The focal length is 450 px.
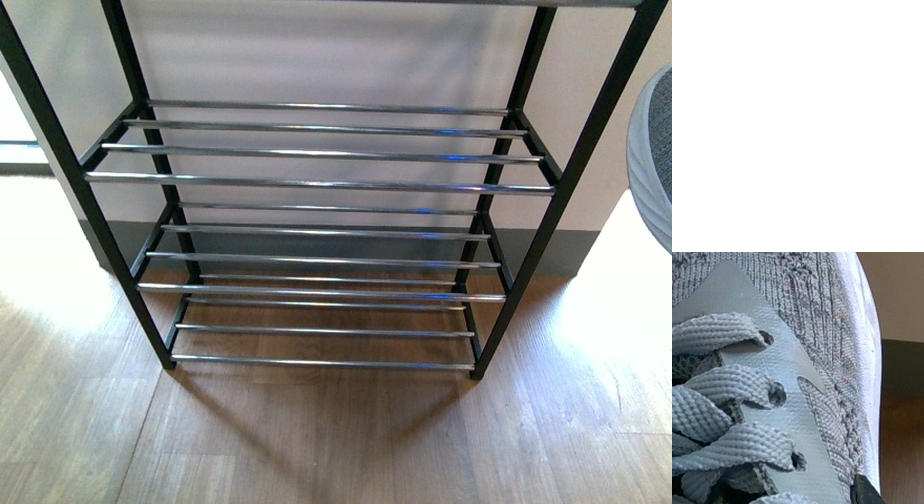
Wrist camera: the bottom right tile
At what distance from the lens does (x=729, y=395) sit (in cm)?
7.9

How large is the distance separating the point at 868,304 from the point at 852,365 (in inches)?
1.51

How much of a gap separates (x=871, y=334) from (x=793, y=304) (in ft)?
0.122

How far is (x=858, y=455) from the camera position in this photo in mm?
96

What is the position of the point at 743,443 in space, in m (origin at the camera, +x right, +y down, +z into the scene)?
(-0.009, 0.011, 0.074)

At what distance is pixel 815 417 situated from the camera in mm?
86

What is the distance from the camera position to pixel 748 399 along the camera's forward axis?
0.079 meters

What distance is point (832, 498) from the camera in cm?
7.6

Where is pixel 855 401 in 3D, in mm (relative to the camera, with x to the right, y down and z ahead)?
(14, 6, 107)

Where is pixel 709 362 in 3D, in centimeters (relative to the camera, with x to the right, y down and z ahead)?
(-1.7, -0.3, 8.8)

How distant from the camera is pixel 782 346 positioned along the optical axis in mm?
96

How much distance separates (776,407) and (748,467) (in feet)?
0.044

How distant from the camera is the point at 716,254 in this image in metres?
0.118

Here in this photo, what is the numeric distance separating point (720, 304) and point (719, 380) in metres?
0.033

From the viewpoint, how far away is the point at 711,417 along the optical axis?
77mm

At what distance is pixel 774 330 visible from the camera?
0.099 metres
